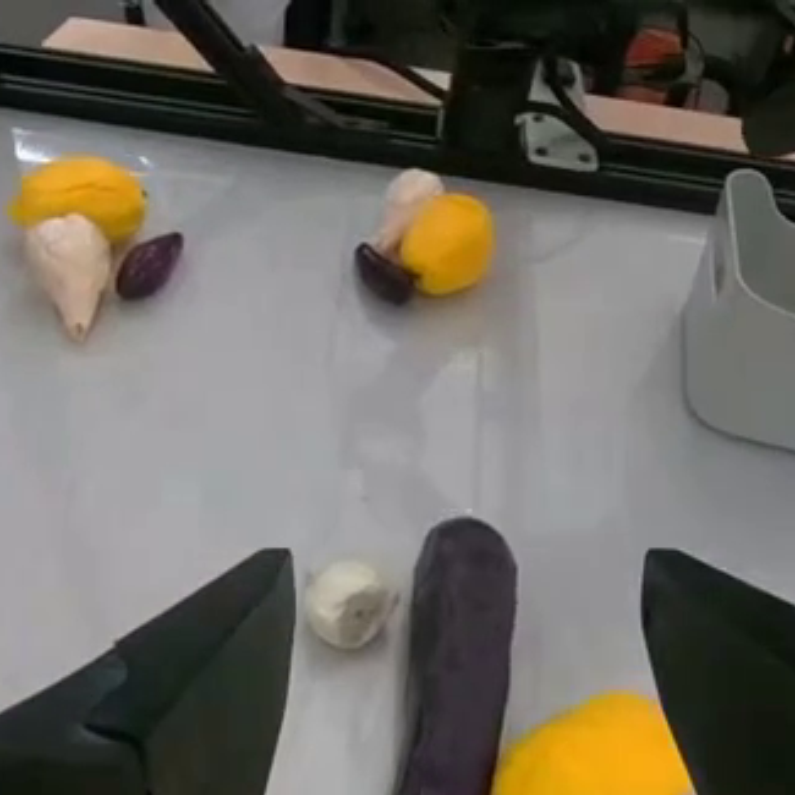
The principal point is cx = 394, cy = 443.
Assuming the axes x right, y down, z forward, what is the location of the small white bulb in centimeters relative to the camera?
(-1.8, 5.4, 28.1)
Using a camera-centered coordinate system with x right, y down, z forward, where is the dark purple eggplant, in centimeters?
(1.7, 7.3, 25.7)
